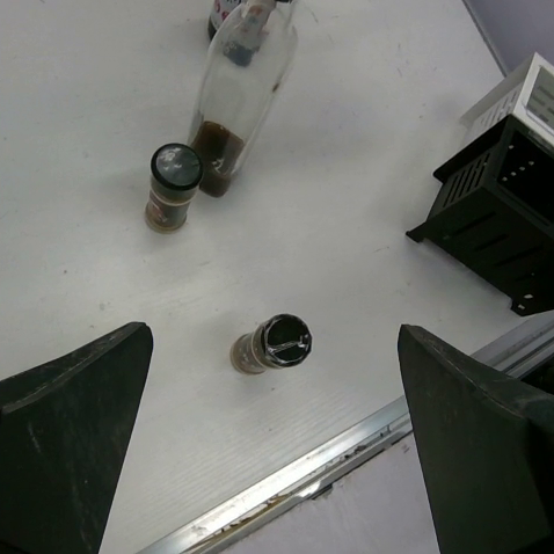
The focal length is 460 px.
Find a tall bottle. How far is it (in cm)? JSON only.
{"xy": [253, 46], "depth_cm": 29.1}
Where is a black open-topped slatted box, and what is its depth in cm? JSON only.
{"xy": [518, 213], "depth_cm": 43.3}
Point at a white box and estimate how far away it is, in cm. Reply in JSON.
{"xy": [544, 99], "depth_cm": 53.1}
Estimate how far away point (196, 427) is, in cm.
40.8
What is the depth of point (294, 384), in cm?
44.9
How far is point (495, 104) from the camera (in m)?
0.560
